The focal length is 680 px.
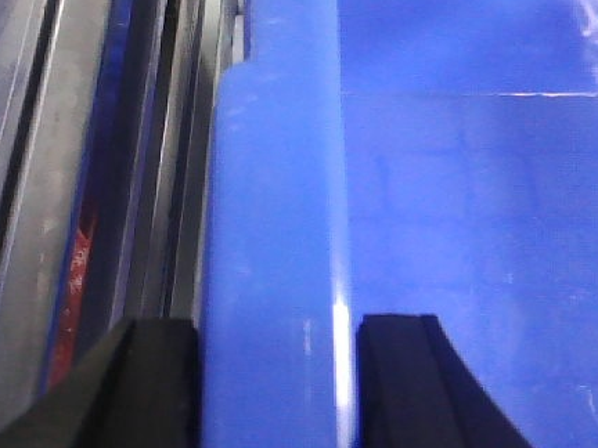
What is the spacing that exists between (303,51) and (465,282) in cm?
19.9

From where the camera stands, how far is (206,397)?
8.6 centimetres

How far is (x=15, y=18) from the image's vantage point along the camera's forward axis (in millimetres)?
288

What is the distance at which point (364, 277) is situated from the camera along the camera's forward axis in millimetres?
281

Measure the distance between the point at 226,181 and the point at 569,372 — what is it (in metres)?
0.23

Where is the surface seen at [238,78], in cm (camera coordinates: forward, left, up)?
(10.3, 0.9, 2.2)

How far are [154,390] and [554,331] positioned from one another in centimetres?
23.1

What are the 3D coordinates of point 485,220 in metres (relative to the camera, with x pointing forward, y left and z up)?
(0.297, -0.079, 0.002)

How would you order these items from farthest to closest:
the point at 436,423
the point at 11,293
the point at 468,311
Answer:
the point at 468,311 > the point at 11,293 > the point at 436,423

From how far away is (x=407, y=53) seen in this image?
0.927 feet

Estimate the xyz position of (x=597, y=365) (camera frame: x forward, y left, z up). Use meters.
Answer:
(0.283, -0.117, -0.055)

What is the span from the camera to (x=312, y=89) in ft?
0.34

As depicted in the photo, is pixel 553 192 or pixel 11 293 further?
pixel 553 192

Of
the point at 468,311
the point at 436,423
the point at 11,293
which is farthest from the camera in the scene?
the point at 468,311

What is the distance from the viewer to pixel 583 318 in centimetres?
28.8

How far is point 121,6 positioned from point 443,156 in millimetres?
165

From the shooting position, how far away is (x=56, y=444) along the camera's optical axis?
7.5 centimetres

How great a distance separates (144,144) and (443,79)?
0.14 metres

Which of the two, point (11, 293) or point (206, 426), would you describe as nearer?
point (206, 426)

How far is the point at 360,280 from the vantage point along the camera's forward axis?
11.04 inches

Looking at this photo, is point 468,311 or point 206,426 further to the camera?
point 468,311

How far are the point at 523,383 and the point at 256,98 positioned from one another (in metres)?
0.21

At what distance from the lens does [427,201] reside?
0.972 ft
